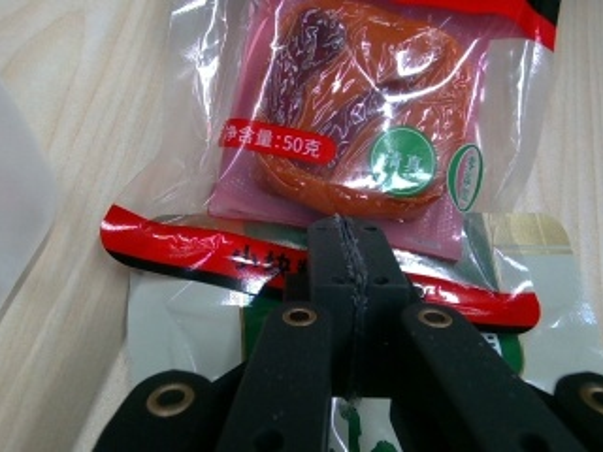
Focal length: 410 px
Q: With the spot at x=319, y=292 as zero, what's the depth of the spot at x=98, y=341 in cm?
A: Approx. 2.9 centimetres.
Q: depth from camera for the spot at x=46, y=230
I need it in cm.
A: Approx. 10.8 centimetres.
Q: Range to the spot at x=170, y=76 in cm?
A: Approx. 13.5 centimetres.
Q: how far the spot at x=98, y=341 from the spot at x=319, y=292
I need it in cm.
A: Approx. 6.3 centimetres.
Q: How far does the camera sit from the spot at x=308, y=119 in cm?
A: Approx. 9.7 centimetres.
Q: How far do you reckon the spot at x=342, y=155 is from the spot at x=308, y=119 in cm?
A: Approx. 1.2 centimetres.
Q: I'd like the distance from the camera to the spot at x=342, y=155. I need it in cm.
A: Approx. 9.4 centimetres.
